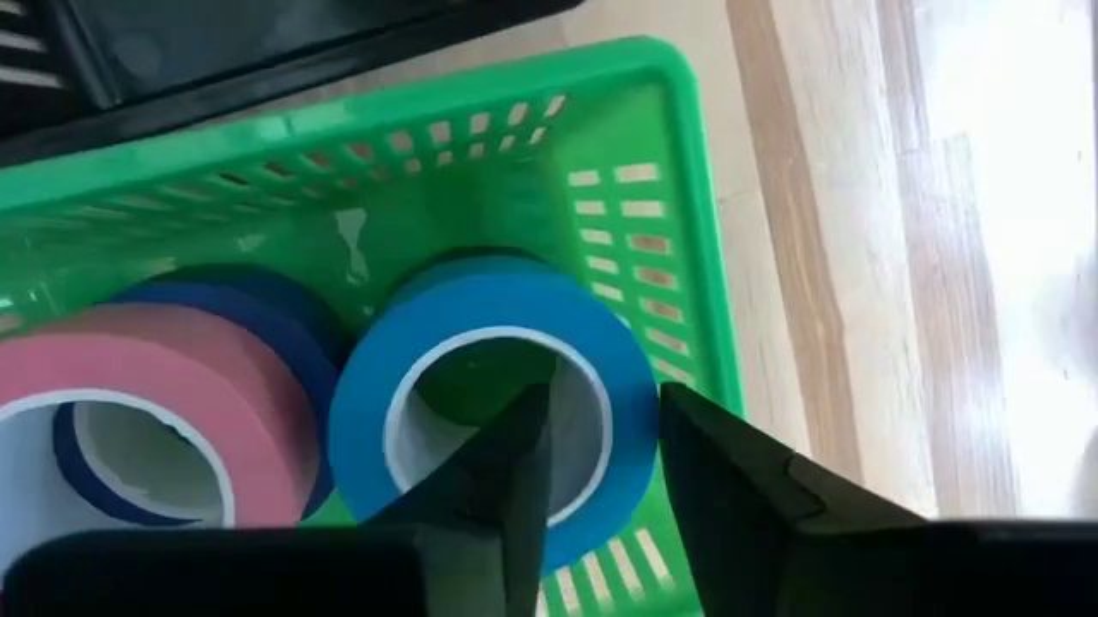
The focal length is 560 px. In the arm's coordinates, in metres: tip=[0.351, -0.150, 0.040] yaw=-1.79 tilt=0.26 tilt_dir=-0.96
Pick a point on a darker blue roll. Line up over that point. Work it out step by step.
Darker blue roll: pixel (282, 326)
Going straight down, the gripper lands at: (611, 405)
Error right in the picture ~ -0.064 m
Error up in the picture ~ 0.015 m
Picture right, in the arm's axes = (cos(yaw), sin(yaw)) = (cos(-1.79), sin(-1.79)) = (-0.217, -0.976)
Picture up, in the arm's axes = (-sin(yaw), cos(yaw)) = (0.976, -0.217)
Move = error right * picture right + error up * picture up = -0.064 * (-0.217, -0.976) + 0.015 * (0.976, -0.217) = (0.029, 0.059) m
New position = tip + move = (0.351, -0.150) + (0.029, 0.059) = (0.380, -0.091) m
Distance to move = sqrt(0.029**2 + 0.059**2) = 0.066 m
Lined up to begin with (within 0.02 m)? 0.066 >= 0.02, so no
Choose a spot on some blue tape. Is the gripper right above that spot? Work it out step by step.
Blue tape: pixel (489, 386)
Going straight down, the gripper lands at: (611, 405)
Error right in the picture ~ -0.022 m
Error up in the picture ~ -0.009 m (measured in the arm's xy plane; from this camera angle, the point appears above the landing spot)
Picture right, in the arm's axes = (cos(yaw), sin(yaw)) = (cos(-1.79), sin(-1.79)) = (-0.217, -0.976)
Picture up, in the arm's axes = (-sin(yaw), cos(yaw)) = (0.976, -0.217)
Move = error right * picture right + error up * picture up = -0.022 * (-0.217, -0.976) + (-0.009) * (0.976, -0.217) = (-0.004, 0.023) m
New position = tip + move = (0.351, -0.150) + (-0.004, 0.023) = (0.347, -0.127) m
Distance to move = sqrt((-0.004)**2 + 0.023**2) = 0.023 m
Lined up (within 0.02 m)? 0.023 >= 0.02, so no
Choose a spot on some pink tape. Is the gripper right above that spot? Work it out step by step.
Pink tape: pixel (127, 386)
Going straight down, the gripper lands at: (611, 405)
Error right in the picture ~ -0.081 m
Error up in the picture ~ 0.010 m
Picture right, in the arm's axes = (cos(yaw), sin(yaw)) = (cos(-1.79), sin(-1.79)) = (-0.217, -0.976)
Picture up, in the arm's axes = (-sin(yaw), cos(yaw)) = (0.976, -0.217)
Move = error right * picture right + error up * picture up = -0.081 * (-0.217, -0.976) + 0.010 * (0.976, -0.217) = (0.027, 0.077) m
New position = tip + move = (0.351, -0.150) + (0.027, 0.077) = (0.378, -0.073) m
Distance to move = sqrt(0.027**2 + 0.077**2) = 0.082 m
Lined up (within 0.02 m)? 0.082 >= 0.02, so no
